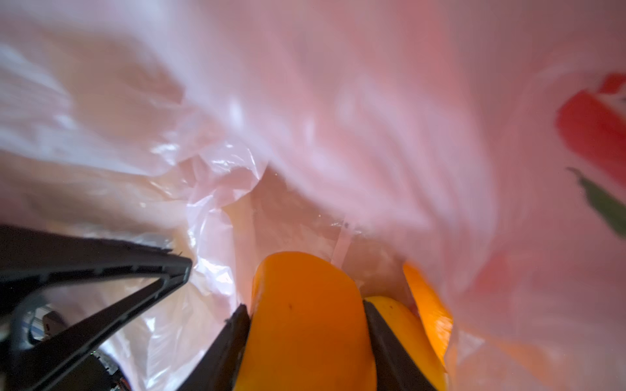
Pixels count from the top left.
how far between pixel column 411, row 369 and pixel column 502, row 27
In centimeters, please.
Pixel column 411, row 369 and pixel column 502, row 27 are 16.8 cm apart.
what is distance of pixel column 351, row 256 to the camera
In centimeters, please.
Looking through the camera, pixel column 351, row 256 is about 17.4 cm away.
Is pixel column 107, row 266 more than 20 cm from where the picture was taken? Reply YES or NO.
NO
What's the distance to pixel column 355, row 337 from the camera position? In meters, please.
Seen from the camera, pixel column 355, row 337 lies at a depth of 0.074 m.
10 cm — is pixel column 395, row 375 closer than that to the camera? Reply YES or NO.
YES
